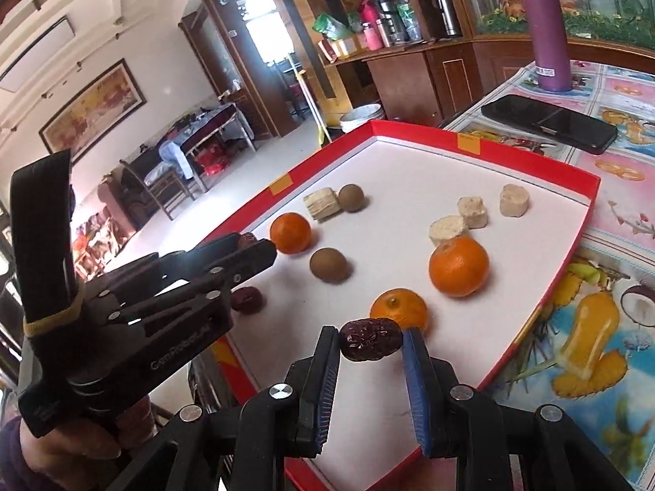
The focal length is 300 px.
If this photo were mirrored horizontally, would the orange near <460, 260> appear to the right or left of the black phone? -> Right
If you tore the picture into two strips with a vertical tear separating the orange near <460, 260> from the black phone, which strip would the black phone be on, the left or right strip? -> Right
In pixel coordinates with the origin at the top-left and y increasing downward, which has the larger y value: the orange near <460, 260> or the black phone? -> The orange
If depth is the z coordinate along the optical axis, pointing away from the lens, is the depth of the orange near <460, 260> higher than that of the black phone? -> No
